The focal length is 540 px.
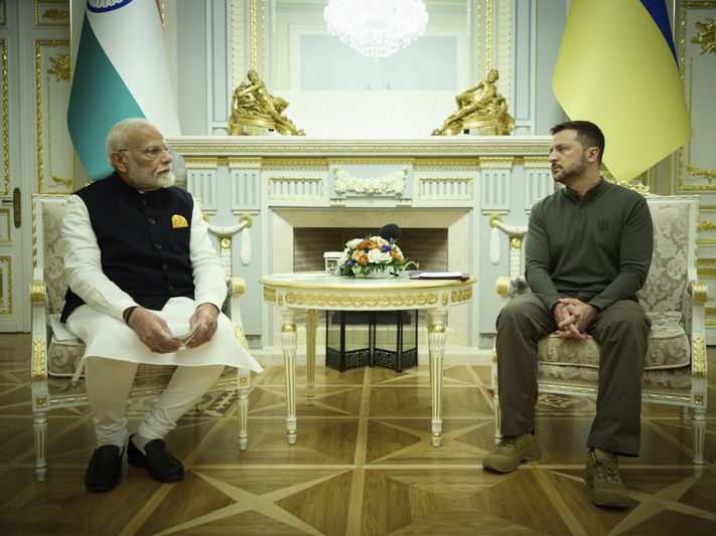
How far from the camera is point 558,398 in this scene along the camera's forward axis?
2.84 metres

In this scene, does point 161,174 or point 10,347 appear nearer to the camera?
point 161,174

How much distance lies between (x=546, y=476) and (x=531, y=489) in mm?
131

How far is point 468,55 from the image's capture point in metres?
4.18

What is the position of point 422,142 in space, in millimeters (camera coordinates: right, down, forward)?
(443, -863, 3686)

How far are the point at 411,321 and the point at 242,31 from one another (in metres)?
2.59

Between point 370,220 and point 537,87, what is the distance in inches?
65.2

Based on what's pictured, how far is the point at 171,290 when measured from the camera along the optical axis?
2002mm

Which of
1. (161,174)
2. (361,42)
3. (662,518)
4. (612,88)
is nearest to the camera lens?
(662,518)

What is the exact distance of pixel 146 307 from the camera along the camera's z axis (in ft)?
6.34

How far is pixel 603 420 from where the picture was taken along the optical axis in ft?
5.65

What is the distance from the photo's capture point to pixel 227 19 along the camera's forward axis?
415cm

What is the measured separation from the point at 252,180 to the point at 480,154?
5.29 ft

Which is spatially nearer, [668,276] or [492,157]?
[668,276]

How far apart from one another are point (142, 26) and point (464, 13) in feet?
7.87

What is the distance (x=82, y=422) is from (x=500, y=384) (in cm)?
189

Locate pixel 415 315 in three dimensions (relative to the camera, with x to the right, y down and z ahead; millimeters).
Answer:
(388, 319, 3627)

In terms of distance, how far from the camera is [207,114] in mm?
4177

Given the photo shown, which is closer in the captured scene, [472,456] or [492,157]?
[472,456]

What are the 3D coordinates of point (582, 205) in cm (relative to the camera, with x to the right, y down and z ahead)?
(87, -24, 207)

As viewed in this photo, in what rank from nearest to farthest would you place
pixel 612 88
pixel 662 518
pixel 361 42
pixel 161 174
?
1. pixel 662 518
2. pixel 161 174
3. pixel 612 88
4. pixel 361 42

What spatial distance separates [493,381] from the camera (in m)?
2.09

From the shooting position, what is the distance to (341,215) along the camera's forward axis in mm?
3980
